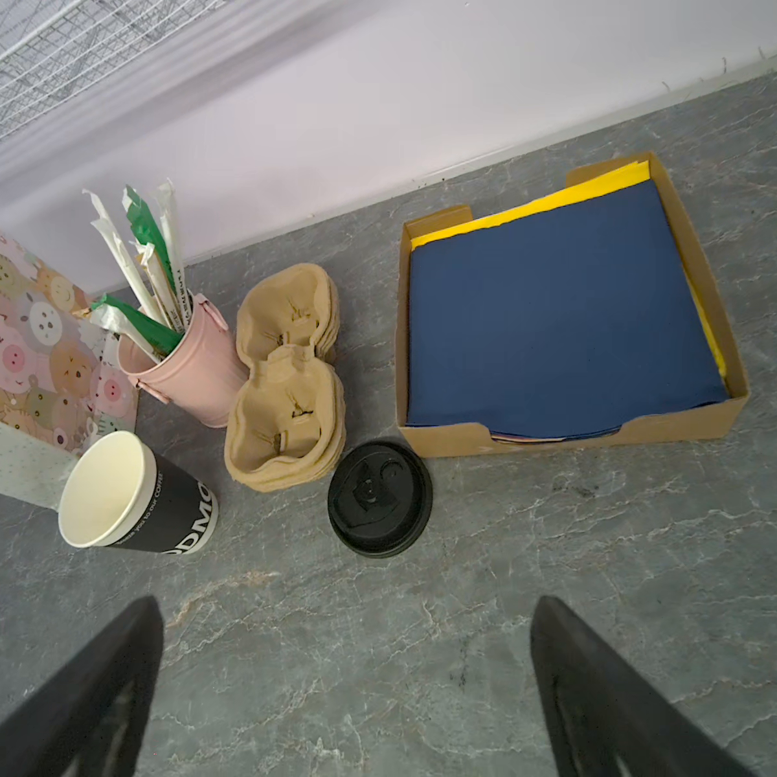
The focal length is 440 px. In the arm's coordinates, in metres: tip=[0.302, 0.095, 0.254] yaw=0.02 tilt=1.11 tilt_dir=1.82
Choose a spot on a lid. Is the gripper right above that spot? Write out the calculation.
Lid: pixel (379, 497)
Where the gripper would land: (501, 664)
Offset right in the picture ≈ -0.069 m
Offset up in the picture ≈ 0.105 m
Picture right, in the arm's axes = (cos(yaw), sin(yaw)) = (cos(0.02), sin(0.02)) = (1.000, 0.020)
Picture up, in the arm's axes = (-sin(yaw), cos(yaw)) = (-0.020, 1.000)
Move = offset right · picture right + offset up · picture up = -0.069 · (1.000, 0.020) + 0.105 · (-0.020, 1.000) = (-0.071, 0.104) m
New position = tip + move = (0.302, 0.095) + (-0.071, 0.104) = (0.231, 0.199) m
Length of the move = √((-0.071)² + 0.104²) = 0.126 m
Lined up (within 0.02 m)? 0.126 ≥ 0.02, so no
